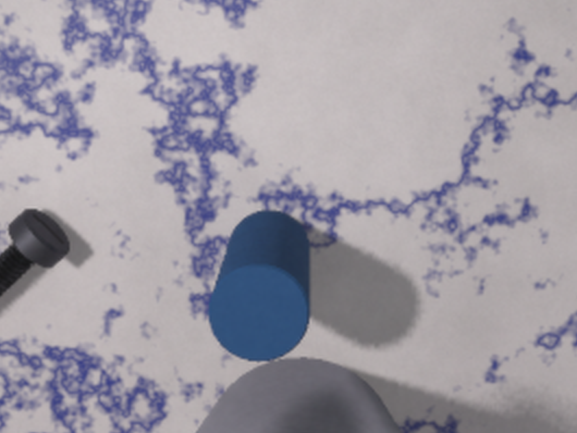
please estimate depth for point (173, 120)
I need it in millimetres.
294 millimetres
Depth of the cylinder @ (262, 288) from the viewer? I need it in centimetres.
24.3 centimetres
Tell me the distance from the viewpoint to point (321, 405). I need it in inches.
10.1 inches
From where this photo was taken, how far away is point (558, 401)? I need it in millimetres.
313 millimetres
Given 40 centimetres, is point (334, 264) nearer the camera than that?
Yes
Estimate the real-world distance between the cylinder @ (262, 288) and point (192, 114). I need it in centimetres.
7.5 centimetres
